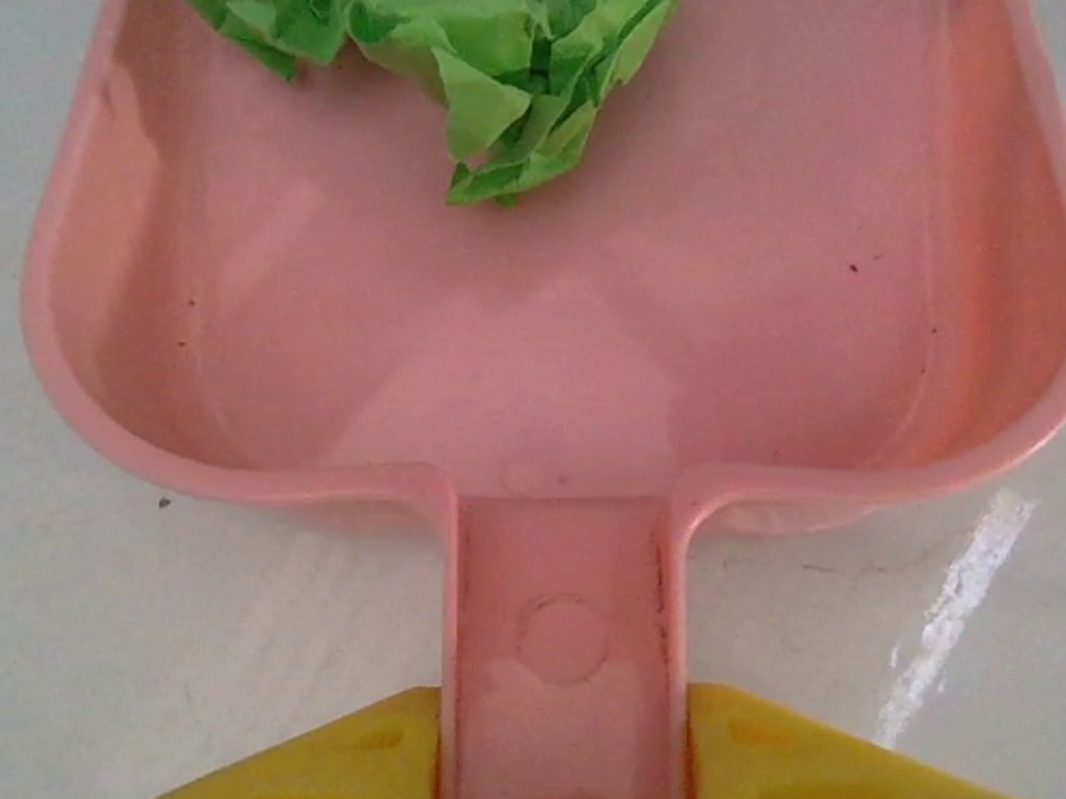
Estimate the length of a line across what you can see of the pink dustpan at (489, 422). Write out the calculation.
Real span ≈ 11.4 cm
Edge pixels: (72, 422), (1060, 422)
Apparent span = 1060 - 72 = 988 px
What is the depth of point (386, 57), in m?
0.111
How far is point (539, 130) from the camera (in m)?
0.120
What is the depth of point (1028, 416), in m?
0.099
